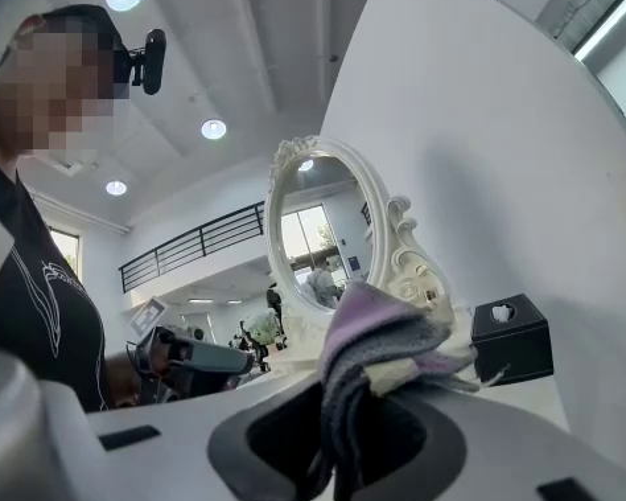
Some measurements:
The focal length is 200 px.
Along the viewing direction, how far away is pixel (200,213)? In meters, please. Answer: Close to 4.765 meters.
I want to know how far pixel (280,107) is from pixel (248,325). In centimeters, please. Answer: It comes to 529.2 centimeters.
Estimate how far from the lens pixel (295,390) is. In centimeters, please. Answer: 7.3 centimeters or so.
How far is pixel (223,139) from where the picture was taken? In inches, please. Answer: Roughly 174.5 inches.
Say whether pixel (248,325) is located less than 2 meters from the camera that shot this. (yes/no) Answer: yes
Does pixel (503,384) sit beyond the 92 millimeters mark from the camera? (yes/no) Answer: yes
